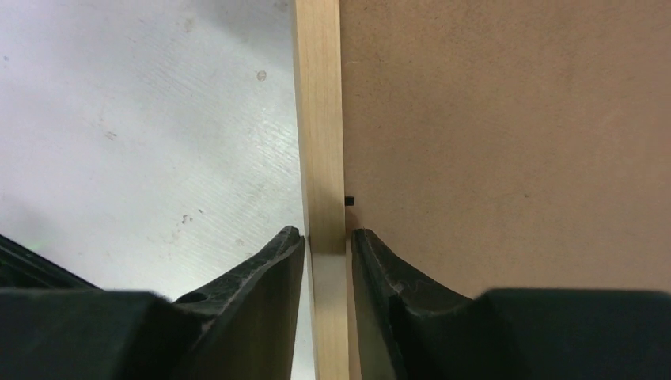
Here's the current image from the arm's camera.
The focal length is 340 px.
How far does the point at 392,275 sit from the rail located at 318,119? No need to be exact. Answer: 7 cm
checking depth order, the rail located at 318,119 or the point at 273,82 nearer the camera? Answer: The rail located at 318,119
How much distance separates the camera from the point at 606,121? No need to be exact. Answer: 19 cm
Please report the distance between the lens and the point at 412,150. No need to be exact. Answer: 18 cm
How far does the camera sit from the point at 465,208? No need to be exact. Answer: 19 cm
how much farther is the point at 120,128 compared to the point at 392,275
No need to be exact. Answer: 17 cm
